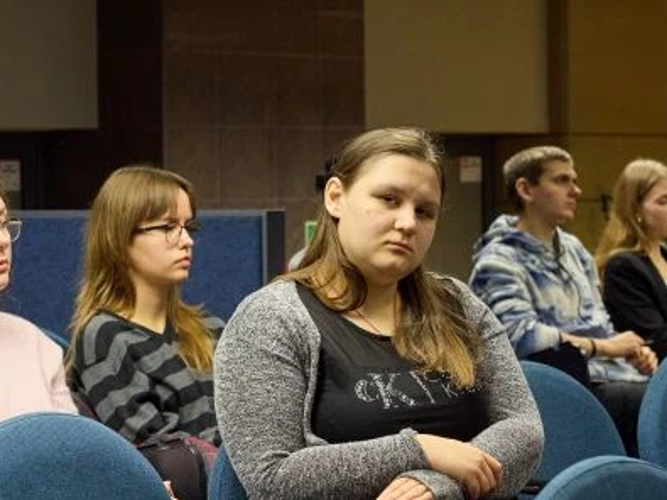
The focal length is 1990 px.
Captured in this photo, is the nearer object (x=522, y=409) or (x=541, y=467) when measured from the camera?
(x=522, y=409)

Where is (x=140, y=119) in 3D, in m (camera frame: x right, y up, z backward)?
(-0.91, 0.62, -9.43)

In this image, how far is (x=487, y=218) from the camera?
12268 millimetres

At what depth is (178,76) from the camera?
939 cm

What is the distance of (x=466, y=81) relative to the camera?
11.7m

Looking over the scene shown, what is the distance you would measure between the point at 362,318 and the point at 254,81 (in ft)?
21.6

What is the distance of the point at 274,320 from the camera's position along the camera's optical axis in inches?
126

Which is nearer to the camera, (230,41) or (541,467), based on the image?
(541,467)

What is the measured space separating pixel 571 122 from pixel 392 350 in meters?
9.06

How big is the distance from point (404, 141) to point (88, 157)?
6.40 m

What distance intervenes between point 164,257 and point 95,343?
0.28m

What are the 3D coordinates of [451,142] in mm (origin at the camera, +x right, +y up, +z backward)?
(707, 643, -12033)

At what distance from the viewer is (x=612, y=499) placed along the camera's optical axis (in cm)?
263

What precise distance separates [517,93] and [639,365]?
5596 mm

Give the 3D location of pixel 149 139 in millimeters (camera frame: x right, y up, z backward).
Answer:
(-873, 526, -9432)

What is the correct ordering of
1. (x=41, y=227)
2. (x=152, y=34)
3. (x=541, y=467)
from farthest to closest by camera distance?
(x=152, y=34), (x=41, y=227), (x=541, y=467)

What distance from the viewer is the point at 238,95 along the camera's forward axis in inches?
383

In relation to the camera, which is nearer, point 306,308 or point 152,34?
point 306,308

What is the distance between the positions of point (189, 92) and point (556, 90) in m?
3.46

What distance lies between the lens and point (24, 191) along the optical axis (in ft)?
31.9

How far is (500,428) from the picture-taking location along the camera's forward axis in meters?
3.32

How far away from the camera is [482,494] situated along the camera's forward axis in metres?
3.21

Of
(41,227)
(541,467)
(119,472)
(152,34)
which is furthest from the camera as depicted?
(152,34)
